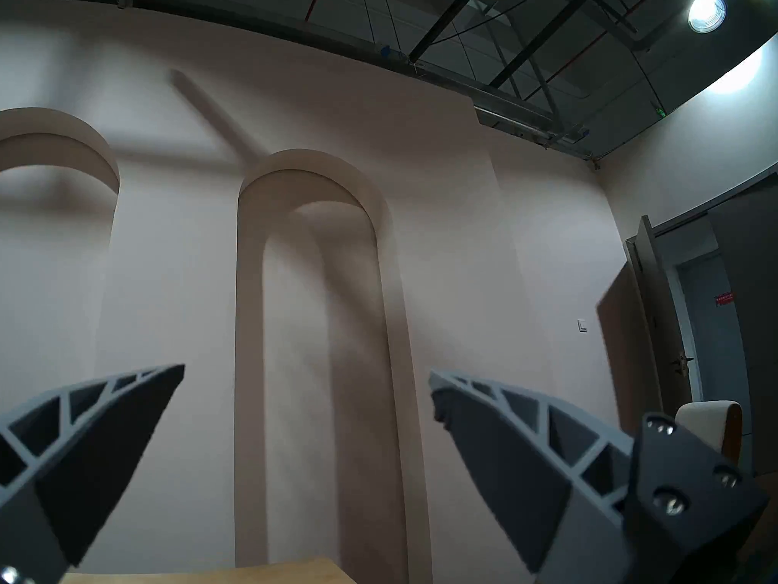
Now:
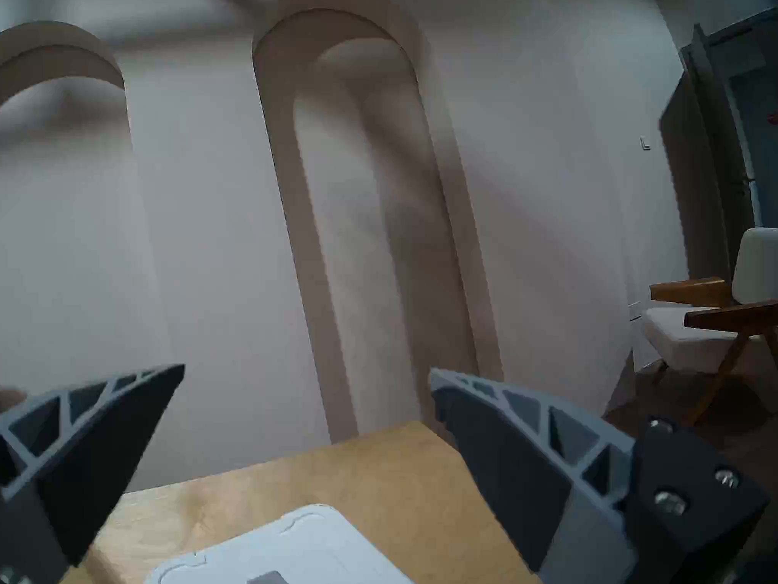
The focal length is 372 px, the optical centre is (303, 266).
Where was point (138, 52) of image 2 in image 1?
[139, 165]
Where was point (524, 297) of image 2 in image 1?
[457, 460]
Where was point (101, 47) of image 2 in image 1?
[107, 151]
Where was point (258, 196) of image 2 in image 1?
[214, 317]
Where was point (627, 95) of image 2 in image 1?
[567, 280]
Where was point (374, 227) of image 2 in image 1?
[319, 369]
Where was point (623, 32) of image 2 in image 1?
[569, 224]
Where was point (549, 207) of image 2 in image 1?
[485, 374]
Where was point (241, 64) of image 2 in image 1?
[227, 200]
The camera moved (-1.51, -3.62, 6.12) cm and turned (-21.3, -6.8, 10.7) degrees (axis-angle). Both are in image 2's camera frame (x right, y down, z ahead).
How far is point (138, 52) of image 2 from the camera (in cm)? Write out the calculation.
In image 1: (139, 165)
Lens distortion: too large to triangulate
Depth ≈ 131.6 cm
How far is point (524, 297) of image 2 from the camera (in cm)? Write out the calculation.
In image 1: (457, 460)
Lens distortion: too large to triangulate
Depth ≈ 156.4 cm
